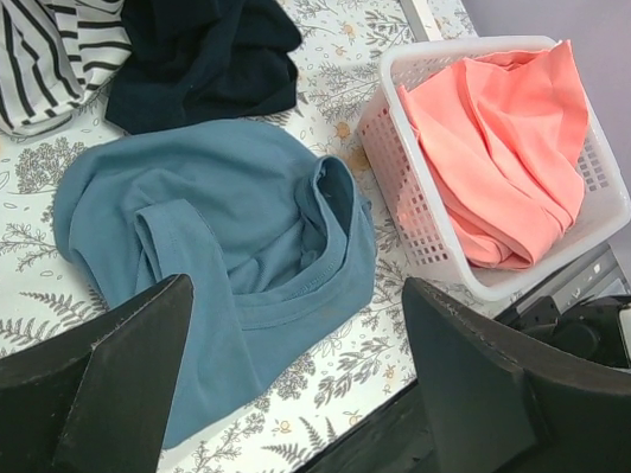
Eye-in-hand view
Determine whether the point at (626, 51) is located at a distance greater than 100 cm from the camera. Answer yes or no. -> No.
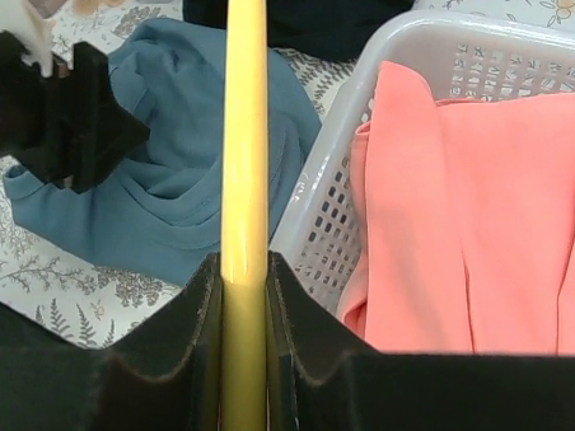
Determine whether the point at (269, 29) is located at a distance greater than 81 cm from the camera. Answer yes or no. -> No.
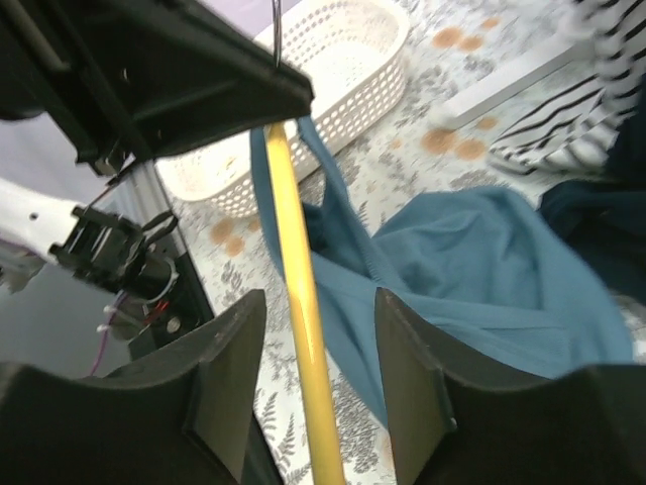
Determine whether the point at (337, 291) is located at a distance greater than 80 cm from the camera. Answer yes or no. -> No.
